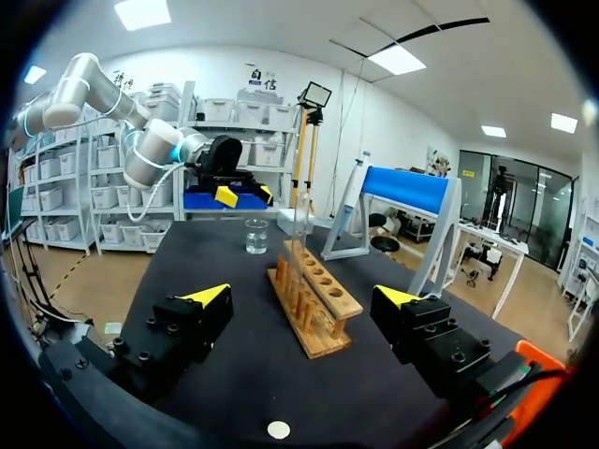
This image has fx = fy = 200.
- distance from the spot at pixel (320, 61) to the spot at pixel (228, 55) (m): 1.30
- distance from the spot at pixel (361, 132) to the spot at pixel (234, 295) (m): 3.08
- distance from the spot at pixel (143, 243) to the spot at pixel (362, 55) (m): 3.42
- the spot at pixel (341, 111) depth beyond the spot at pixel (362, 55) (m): 0.73
